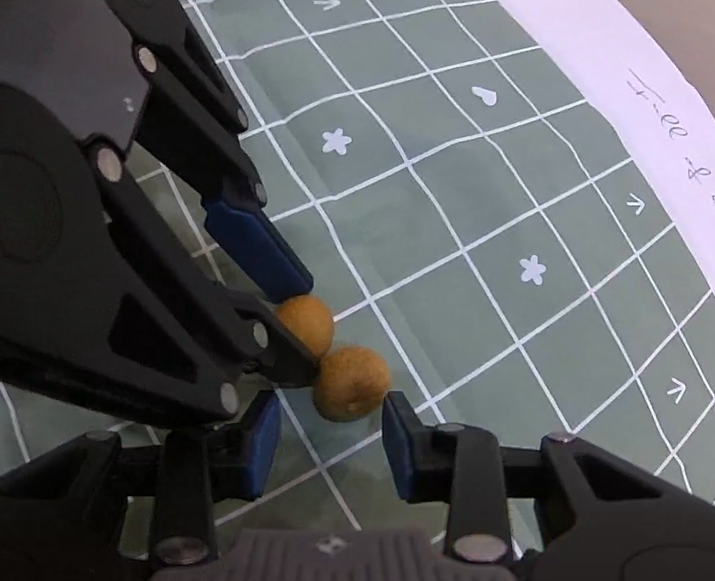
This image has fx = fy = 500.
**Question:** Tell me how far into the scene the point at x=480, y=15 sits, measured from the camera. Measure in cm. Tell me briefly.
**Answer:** 29 cm or so.

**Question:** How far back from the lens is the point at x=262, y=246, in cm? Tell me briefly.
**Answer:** Approximately 16 cm.

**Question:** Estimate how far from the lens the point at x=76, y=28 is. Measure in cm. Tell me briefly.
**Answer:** Maybe 9 cm.

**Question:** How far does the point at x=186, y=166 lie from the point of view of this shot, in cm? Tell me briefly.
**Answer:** About 14 cm from the camera.

